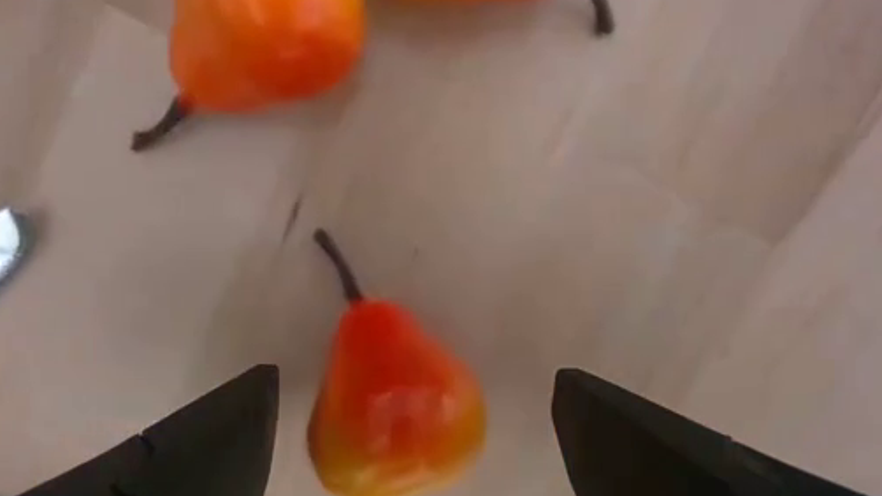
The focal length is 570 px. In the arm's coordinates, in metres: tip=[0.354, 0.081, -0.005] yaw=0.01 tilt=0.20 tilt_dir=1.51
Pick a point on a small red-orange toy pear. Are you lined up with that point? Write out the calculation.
Small red-orange toy pear: at (399, 417)
Where the gripper would land: (428, 389)
Offset right in the image ~ -0.007 m
Offset up in the image ~ 0.002 m
Image right, in the arm's axes = (cos(yaw), sin(yaw)) = (cos(0.01), sin(0.01)) = (1.000, 0.010)
Image up, in the arm's axes = (-sin(yaw), cos(yaw)) = (-0.010, 1.000)
Move = offset right * image right + offset up * image up = -0.007 * (1.000, 0.010) + 0.002 * (-0.010, 1.000) = (-0.007, 0.002) m
New position = tip + move = (0.354, 0.081) + (-0.007, 0.002) = (0.347, 0.083) m
Length of the move = sqrt((-0.007)**2 + 0.002**2) = 0.007 m
Lined up (within 0.02 m)? 0.007 < 0.02, so yes
